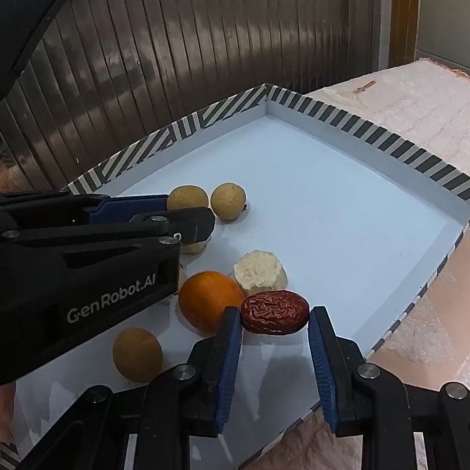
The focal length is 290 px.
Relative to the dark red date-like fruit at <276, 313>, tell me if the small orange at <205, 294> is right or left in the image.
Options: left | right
left
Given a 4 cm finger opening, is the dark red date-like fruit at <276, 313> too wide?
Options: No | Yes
No
